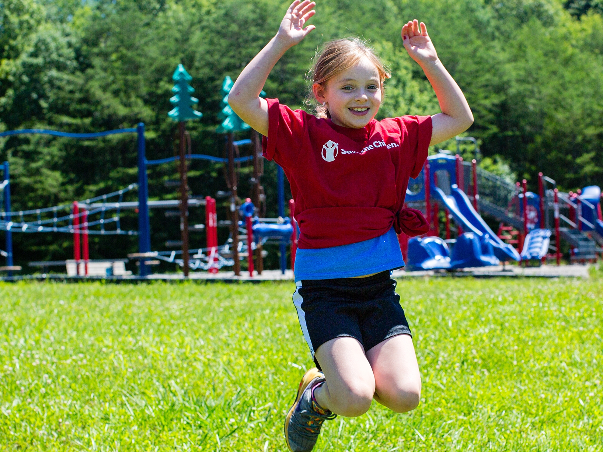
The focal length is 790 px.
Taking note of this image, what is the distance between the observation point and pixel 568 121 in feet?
120

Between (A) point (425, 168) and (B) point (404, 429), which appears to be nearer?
(B) point (404, 429)

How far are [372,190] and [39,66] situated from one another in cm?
3956

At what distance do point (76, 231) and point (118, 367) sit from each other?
13.5 metres

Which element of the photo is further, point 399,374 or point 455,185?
point 455,185

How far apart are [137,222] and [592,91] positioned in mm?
22489

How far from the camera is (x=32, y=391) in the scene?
4774mm

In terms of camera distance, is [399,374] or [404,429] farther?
[404,429]

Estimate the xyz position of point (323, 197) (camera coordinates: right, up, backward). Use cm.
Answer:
(8, 11, -306)

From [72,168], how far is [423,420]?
118ft

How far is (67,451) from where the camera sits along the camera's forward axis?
12.2 feet

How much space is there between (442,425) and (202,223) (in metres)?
34.8

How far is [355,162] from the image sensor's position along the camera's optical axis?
3076 mm

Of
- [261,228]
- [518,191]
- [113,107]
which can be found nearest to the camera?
[261,228]

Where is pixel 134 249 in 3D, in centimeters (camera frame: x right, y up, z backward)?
(-784, -109, -3754)

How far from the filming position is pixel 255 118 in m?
3.05

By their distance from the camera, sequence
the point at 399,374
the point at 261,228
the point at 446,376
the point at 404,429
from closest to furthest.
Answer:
the point at 399,374
the point at 404,429
the point at 446,376
the point at 261,228

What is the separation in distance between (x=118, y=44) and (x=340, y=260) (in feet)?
130

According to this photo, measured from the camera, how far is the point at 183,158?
15.8 metres

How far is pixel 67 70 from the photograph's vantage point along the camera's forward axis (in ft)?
131

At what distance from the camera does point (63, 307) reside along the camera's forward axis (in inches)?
362

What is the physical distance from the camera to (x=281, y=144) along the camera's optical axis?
10.1 ft

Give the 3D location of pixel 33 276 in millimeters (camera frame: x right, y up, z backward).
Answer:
(-5500, -1029, -16498)
